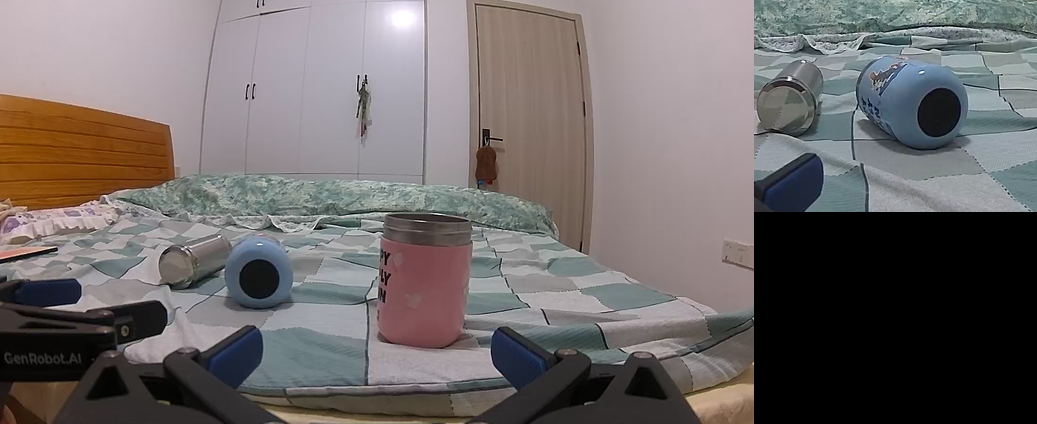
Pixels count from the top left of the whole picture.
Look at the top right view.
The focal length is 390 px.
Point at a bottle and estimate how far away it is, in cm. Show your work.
Position in the image: (913, 101)
Opposite edges: (901, 143), (919, 61)
Size in pixels = sqrt((919 - 901)^2 + (143 - 61)^2) = 84 px
Physical size ≈ 7.7 cm
Distance from the camera = focal length * physical size / size in pixels = 390 * 7.7 / 84 = 35.8 cm
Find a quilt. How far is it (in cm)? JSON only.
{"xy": [856, 13], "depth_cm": 115.8}
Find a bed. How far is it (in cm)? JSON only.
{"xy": [950, 207], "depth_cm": 22.3}
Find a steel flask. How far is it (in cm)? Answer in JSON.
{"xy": [791, 97], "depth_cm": 37.4}
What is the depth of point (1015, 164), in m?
0.31
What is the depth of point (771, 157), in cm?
30.4
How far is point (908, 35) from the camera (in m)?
1.08
